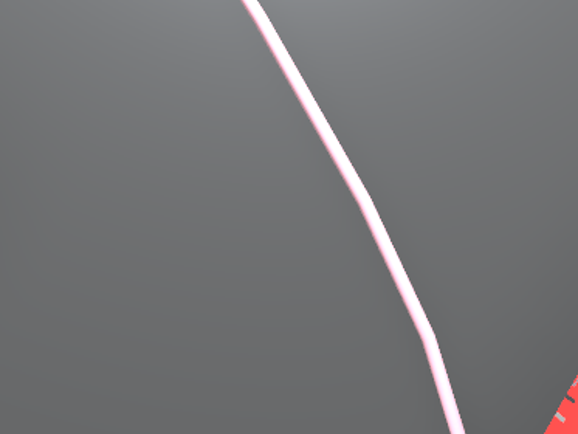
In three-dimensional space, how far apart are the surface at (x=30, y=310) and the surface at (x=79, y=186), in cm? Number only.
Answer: 4.2
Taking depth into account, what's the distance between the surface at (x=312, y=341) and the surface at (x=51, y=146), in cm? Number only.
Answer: 10.3
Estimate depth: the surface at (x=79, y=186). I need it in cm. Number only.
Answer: 25.3
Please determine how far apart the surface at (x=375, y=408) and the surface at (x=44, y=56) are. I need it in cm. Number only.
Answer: 15.3
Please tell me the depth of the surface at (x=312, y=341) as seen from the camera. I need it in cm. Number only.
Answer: 24.8
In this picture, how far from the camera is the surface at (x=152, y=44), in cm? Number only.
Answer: 25.2
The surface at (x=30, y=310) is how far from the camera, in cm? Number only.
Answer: 25.4
